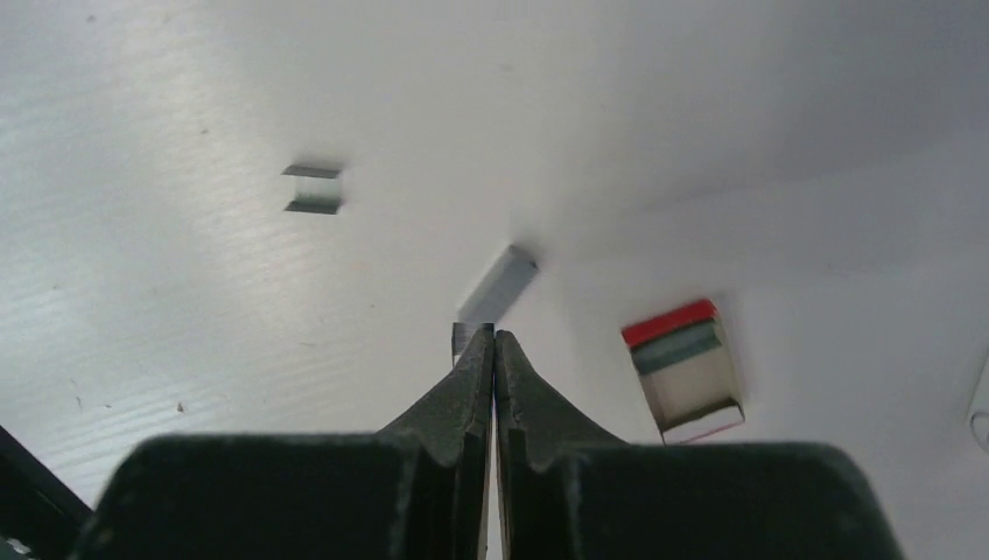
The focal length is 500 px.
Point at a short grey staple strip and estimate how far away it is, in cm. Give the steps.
Pixel: (496, 285)
Opposite edges: (471, 291), (502, 315)
Size in pixels = √((502 − 471)² + (315 − 291)²) = 39 px
Real size ≈ 1.6 cm
Distance = focal length × real size / size in pixels = 500 × 1.6 / 39 = 20.5 cm
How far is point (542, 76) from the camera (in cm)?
15.4
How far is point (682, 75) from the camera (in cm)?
15.7
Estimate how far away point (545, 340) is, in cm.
20.4
